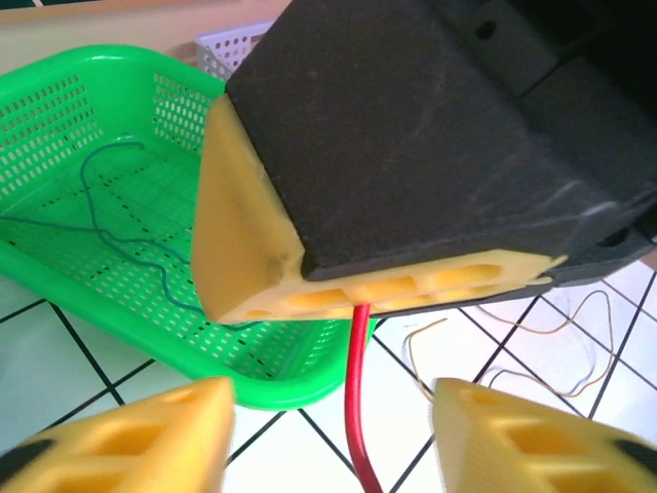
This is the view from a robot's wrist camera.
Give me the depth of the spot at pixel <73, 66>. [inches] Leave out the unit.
15.3
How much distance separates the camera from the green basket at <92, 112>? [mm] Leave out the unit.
424
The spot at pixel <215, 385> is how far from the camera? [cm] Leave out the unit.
8.5
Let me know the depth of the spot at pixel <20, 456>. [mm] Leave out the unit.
61
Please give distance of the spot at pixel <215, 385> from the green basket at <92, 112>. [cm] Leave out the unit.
44.1
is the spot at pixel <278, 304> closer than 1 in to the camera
No
